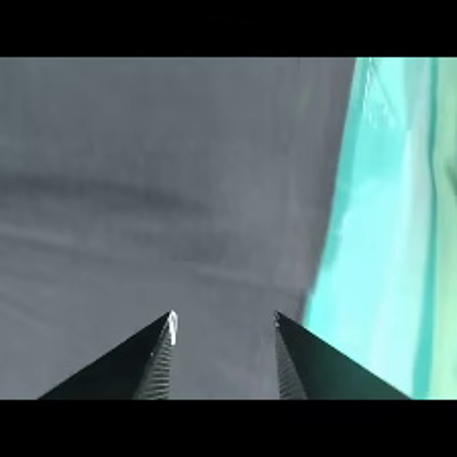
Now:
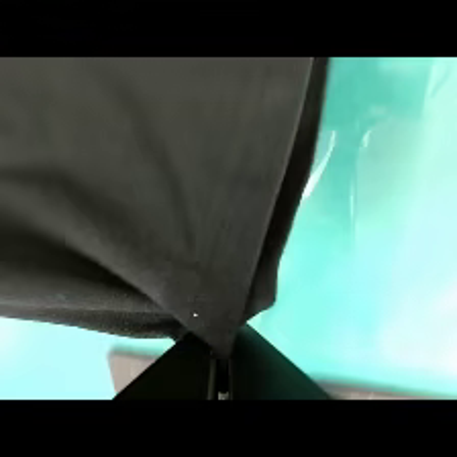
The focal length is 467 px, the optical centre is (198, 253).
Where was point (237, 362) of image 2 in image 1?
on the gripper
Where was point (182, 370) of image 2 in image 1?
on the gripper
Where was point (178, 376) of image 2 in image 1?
on the gripper
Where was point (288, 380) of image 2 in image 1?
on the gripper
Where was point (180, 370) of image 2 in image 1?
on the gripper
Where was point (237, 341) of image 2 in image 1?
on the gripper
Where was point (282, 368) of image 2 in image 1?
on the gripper
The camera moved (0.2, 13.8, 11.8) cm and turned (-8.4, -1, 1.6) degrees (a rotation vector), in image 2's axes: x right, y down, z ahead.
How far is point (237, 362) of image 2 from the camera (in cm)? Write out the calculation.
In image 1: it moves with the camera, so can't triangulate
Depth ≈ 12.4 cm
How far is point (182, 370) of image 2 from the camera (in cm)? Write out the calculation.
In image 1: it moves with the camera, so can't triangulate
Depth ≈ 11.8 cm
